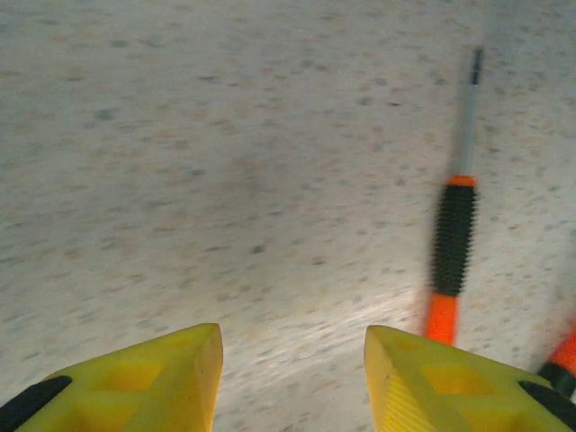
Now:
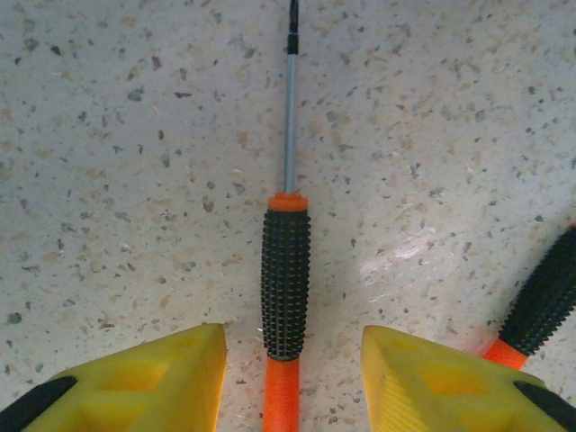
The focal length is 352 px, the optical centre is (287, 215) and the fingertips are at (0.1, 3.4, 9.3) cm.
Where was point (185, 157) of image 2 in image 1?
[389, 146]
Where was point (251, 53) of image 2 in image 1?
[440, 82]
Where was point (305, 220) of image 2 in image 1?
[471, 194]
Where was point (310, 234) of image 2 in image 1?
[473, 205]
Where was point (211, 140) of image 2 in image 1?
[408, 137]
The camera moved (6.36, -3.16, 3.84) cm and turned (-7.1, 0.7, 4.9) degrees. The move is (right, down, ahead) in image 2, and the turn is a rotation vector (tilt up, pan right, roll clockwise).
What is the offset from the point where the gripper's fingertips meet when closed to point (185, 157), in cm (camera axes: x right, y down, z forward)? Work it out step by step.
Same point in image 1: (389, 146)
Lens distortion: small
Corrected for the turn = (389, 146) rotated by (7.1, -0.7, -4.9) degrees = (379, 91)
Parallax in x = 379 − 185 = 194 px
Pixels from centre = 379 − 287 = 92 px
Depth = (focal length × move right − pixels from centre × move ahead) / parallax = (352 × 6.36 − 92 × 3.84) / 194 = (2238.72 − 353.28) / 194 = 1885.44 / 194 = 9.7 cm
Right of the camera = (x − centre x) × depth / focal length = (185 − 287) × 9.7 / 352 = -2.8 cm
Down from the camera = (y − centre y) × depth / focal length = (157 − 215) × 9.7 / 352 = -1.6 cm
From the fingertips = (right, down, depth) − fingertips = (-2.8, -1.6, 9.7) − (0.1, 3.4, 9.3) = (-2.9, -5.0, 0.4) cm
Between the fingers? no
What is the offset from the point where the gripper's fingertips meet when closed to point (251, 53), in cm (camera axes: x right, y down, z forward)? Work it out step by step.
Same point in image 1: (440, 82)
Lens distortion: small
Corrected for the turn = (440, 82) rotated by (7.1, -0.7, -4.9) degrees = (429, 17)
Parallax in x = 429 − 251 = 178 px
Pixels from centre = 429 − 287 = 142 px
Depth = (focal length × move right − pixels from centre × move ahead) / parallax = (352 × 6.36 − 142 × 3.84) / 178 = (2238.72 − 545.28) / 178 = 1693.44 / 178 = 9.5 cm
Right of the camera = (x − centre x) × depth / focal length = (251 − 287) × 9.5 / 352 = -1.0 cm
Down from the camera = (y − centre y) × depth / focal length = (53 − 215) × 9.5 / 352 = -4.4 cm
From the fingertips = (right, down, depth) − fingertips = (-1.0, -4.4, 9.5) − (0.1, 3.4, 9.3) = (-1.1, -7.8, 0.2) cm
Between the fingers? no
